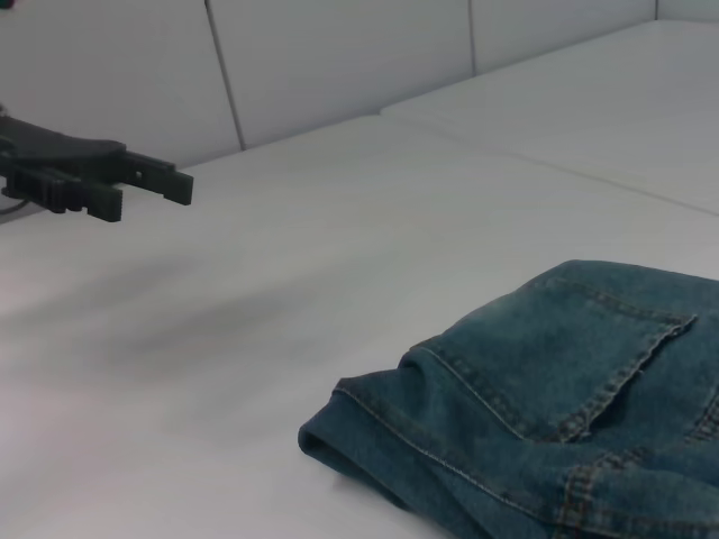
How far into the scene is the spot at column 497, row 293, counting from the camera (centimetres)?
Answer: roughly 49.7 centimetres
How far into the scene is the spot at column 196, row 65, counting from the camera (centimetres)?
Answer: roughly 86.6 centimetres
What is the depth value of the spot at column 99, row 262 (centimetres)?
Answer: roughly 68.0 centimetres
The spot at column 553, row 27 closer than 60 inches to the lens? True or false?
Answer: true
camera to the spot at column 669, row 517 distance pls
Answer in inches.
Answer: roughly 11.7 inches
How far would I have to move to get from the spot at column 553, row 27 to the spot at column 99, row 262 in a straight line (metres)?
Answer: roughly 0.802 metres
